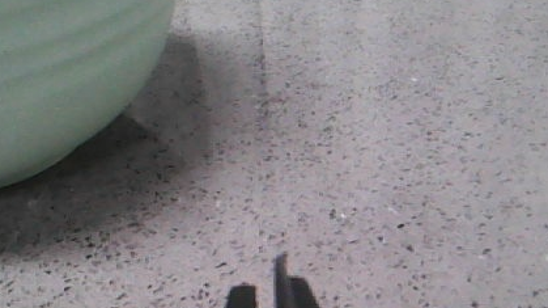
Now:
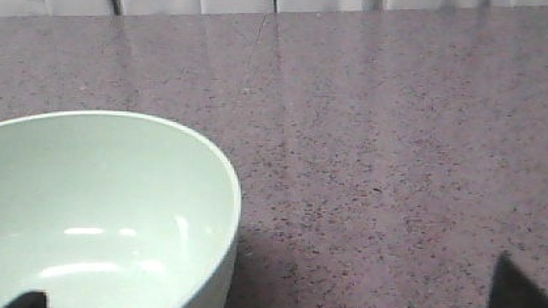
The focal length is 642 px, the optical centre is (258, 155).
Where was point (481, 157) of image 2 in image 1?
out of view
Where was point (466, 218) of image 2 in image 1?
[458, 14]
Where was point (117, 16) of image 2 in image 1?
out of view
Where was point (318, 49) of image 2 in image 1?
out of view
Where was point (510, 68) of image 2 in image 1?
out of view
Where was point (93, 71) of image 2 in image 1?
out of view
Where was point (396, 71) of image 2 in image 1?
out of view
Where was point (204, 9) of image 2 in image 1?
out of view
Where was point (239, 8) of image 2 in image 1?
out of view
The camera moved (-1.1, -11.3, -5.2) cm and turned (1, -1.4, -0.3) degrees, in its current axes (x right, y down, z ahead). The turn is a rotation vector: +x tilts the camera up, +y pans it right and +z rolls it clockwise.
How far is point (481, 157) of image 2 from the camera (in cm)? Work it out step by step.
Same point in image 1: out of view, so can't triangulate
Depth by eye: about 47.7 cm
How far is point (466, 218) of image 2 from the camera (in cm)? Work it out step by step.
Same point in image 1: (458, 14)
Lens distortion: small
Corrected for the turn = (458, 14) rotated by (-1, 1.4, 0.3) degrees = (475, 26)
Shift in y = 26 - 218 = -192 px
Pixels from centre = 26 - 155 = -129 px
Depth = (focal length * move down - pixels from centre * move ahead) / shift = (642 * (-11.3) - (-129) * (-5.2)) / (-192) = (-7254.6 - 670.8) / (-192) = -7925.4 / (-192) = 41.3 cm
